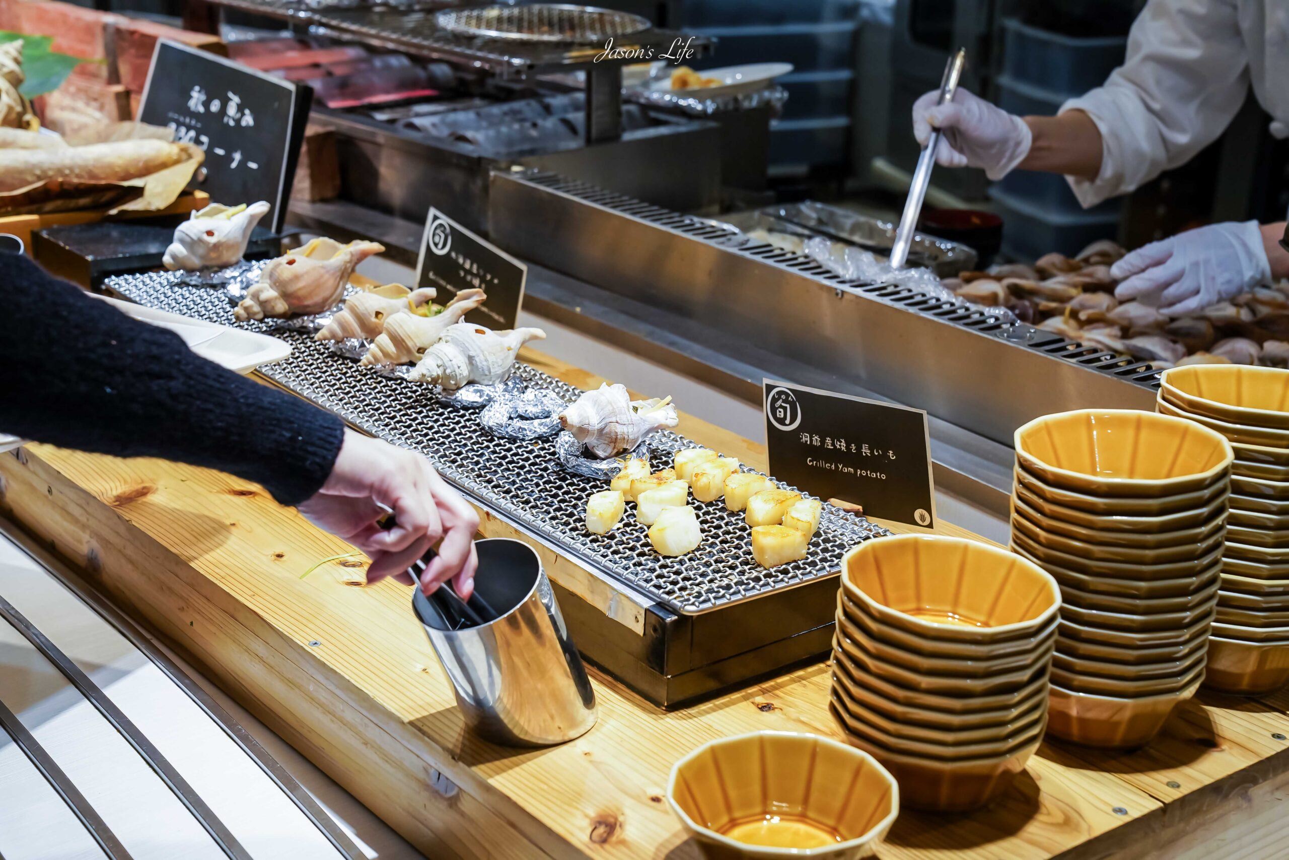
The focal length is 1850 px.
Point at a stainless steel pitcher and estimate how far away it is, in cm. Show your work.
Pixel: (513, 654)
Endpoints: (477, 543), (544, 744)
Apparent size = √((544 - 477)² + (744 - 543)²) = 212 px
Actual size ≈ 13.2 cm
Depth = focal length × actual size / apparent size = 1850 × 13.2 / 212 = 115.2 cm
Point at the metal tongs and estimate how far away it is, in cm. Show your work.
Pixel: (926, 167)
Endpoints: (894, 267), (962, 48)
Apparent size = √((962 - 894)² + (267 - 48)²) = 229 px
Actual size ≈ 23.0 cm
Depth = focal length × actual size / apparent size = 1850 × 23.0 / 229 = 185.8 cm
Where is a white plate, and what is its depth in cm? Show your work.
Pixel: (212, 337)
Endpoints: (95, 295), (281, 360)
Apparent size = √((281 - 95)² + (360 - 295)²) = 197 px
Actual size ≈ 16.0 cm
Depth = focal length × actual size / apparent size = 1850 × 16.0 / 197 = 150.3 cm
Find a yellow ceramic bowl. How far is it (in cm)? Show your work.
Pixel: (944, 645)
Endpoints: (843, 614), (1047, 645)
Apparent size = √((1047 - 843)² + (645 - 614)²) = 206 px
Actual size ≈ 11.9 cm
Depth = focal length × actual size / apparent size = 1850 × 11.9 / 206 = 106.9 cm
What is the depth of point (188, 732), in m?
1.316
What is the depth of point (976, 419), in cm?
157.8
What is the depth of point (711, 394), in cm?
172.8
